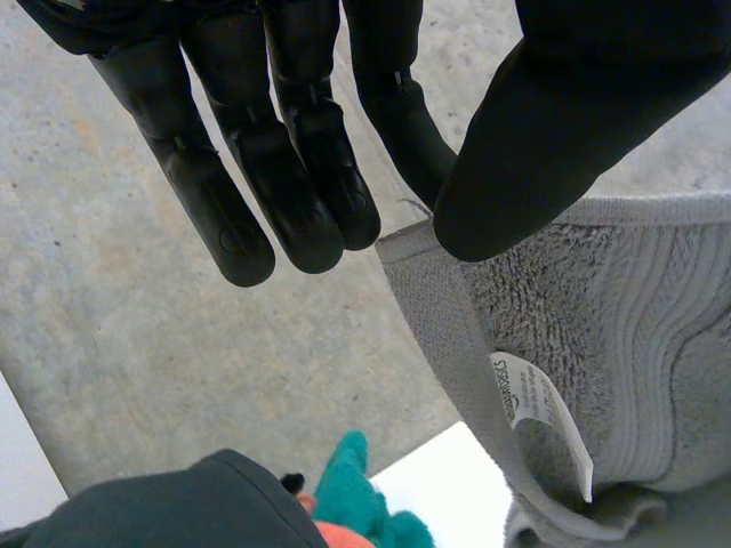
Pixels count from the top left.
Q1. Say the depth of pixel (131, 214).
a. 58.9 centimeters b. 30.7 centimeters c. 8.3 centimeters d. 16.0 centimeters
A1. a. 58.9 centimeters

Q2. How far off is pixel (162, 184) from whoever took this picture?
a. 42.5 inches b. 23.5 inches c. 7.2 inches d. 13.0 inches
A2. b. 23.5 inches

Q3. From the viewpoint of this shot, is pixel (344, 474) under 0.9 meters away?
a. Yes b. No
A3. a. Yes

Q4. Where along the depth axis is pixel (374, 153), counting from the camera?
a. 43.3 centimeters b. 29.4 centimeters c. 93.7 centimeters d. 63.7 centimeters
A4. d. 63.7 centimeters

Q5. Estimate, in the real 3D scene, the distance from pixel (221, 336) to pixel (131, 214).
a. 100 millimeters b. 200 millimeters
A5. b. 200 millimeters

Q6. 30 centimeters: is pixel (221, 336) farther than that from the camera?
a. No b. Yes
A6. b. Yes

